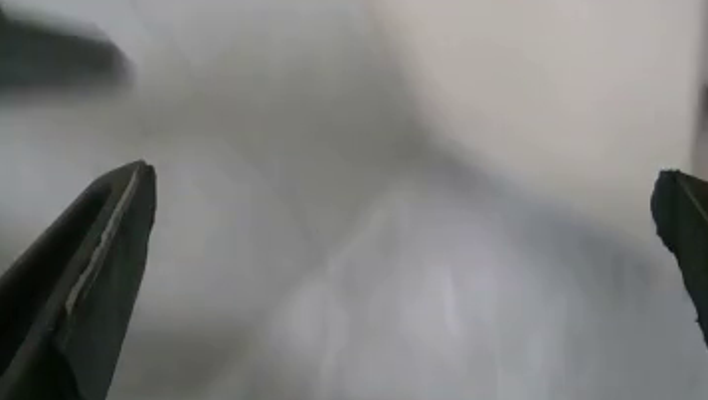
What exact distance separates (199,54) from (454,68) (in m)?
0.279

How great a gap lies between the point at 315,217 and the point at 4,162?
42.1 cm

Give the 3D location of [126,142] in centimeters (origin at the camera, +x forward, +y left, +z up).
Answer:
(70.8, 24.6, 6.3)

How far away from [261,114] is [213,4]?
15.0cm

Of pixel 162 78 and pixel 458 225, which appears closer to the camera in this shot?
pixel 162 78

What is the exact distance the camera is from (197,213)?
2.646 feet

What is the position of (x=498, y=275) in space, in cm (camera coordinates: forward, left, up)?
(89.7, -20.0, -10.5)

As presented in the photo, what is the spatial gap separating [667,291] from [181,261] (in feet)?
1.998

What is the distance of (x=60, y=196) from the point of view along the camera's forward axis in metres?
0.688

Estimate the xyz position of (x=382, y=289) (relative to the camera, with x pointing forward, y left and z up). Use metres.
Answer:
(0.956, -0.044, -0.131)

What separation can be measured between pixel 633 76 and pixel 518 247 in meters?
0.430

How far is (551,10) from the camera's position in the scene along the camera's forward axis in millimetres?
519

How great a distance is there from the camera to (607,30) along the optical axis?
48.9cm

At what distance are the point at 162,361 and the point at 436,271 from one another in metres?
0.403

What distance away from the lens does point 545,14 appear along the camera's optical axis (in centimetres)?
52.5

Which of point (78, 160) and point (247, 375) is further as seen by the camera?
point (247, 375)

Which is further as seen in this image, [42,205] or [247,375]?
[247,375]

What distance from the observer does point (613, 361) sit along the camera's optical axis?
778mm

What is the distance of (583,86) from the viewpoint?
569 millimetres

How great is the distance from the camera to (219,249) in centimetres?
85.9

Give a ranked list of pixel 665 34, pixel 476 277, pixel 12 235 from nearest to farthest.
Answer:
1. pixel 665 34
2. pixel 12 235
3. pixel 476 277

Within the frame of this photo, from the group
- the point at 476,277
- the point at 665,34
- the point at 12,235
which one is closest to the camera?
the point at 665,34

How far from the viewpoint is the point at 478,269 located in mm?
914
